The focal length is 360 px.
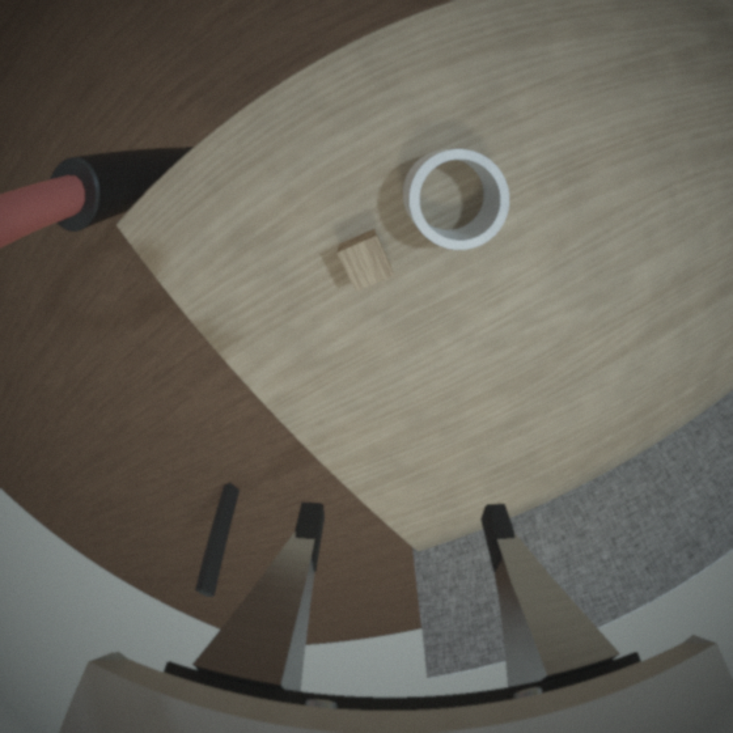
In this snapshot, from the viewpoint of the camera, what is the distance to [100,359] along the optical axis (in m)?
1.453

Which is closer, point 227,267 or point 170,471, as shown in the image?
point 227,267

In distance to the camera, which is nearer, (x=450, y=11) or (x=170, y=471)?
(x=450, y=11)

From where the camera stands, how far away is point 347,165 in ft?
1.018

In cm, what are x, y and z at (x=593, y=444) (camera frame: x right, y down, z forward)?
(40.2, 13.8, 54.0)

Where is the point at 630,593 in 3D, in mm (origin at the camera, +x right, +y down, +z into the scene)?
(437, 376, 398)

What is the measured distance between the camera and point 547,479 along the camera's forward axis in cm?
58.5

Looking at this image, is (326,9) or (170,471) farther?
(170,471)

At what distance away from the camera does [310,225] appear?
34.3 cm

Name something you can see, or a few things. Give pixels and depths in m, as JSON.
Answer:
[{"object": "block", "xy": [364, 259], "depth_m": 0.328}]

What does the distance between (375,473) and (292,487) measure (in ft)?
5.144

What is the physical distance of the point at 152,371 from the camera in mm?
1500

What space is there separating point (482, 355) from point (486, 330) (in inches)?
1.38

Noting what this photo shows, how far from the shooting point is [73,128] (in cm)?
86.4

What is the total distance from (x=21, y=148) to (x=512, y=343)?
198.6 cm

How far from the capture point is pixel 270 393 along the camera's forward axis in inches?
18.00

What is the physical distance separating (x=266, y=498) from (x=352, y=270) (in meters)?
1.992

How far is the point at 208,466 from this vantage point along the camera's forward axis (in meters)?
1.862
